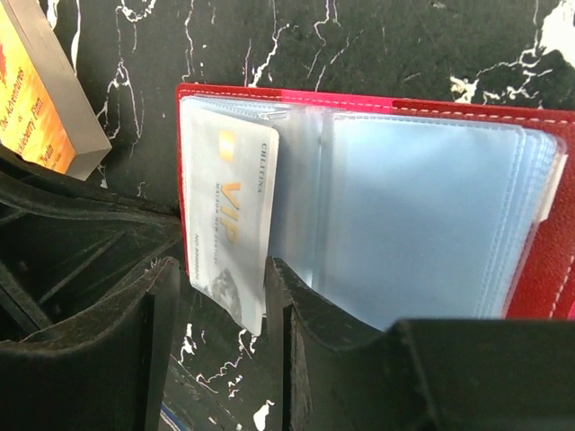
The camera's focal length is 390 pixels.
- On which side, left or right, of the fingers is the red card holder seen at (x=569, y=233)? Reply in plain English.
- Relative to the end effector, the red card holder seen at (x=569, y=233) falls on the right.
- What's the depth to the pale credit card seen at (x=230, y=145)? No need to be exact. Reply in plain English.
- In camera coordinates, the pale credit card has a depth of 16 centimetres.
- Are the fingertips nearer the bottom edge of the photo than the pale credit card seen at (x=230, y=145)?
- Yes.
